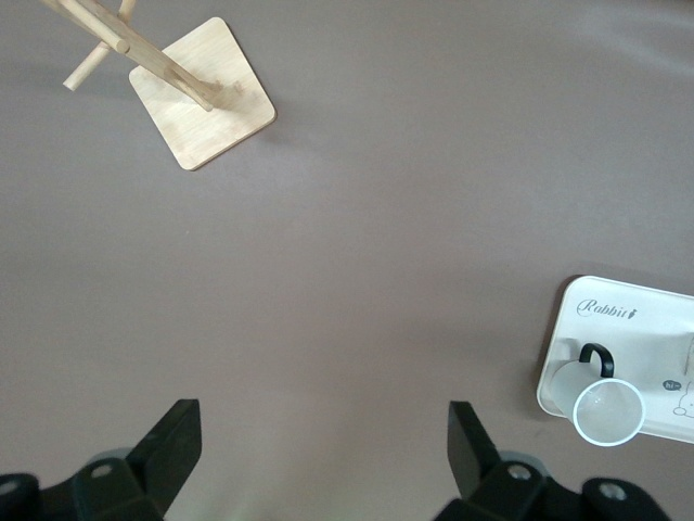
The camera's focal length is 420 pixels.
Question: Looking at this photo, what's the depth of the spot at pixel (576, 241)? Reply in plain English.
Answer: Seen from the camera, the spot at pixel (576, 241) lies at a depth of 62.0 centimeters.

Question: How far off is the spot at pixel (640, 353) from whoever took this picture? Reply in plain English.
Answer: From the viewpoint of this photo, the spot at pixel (640, 353) is 63.6 centimeters away.

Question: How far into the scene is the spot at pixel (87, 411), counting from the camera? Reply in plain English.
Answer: Measured from the camera, the spot at pixel (87, 411) is 67.7 centimeters away.

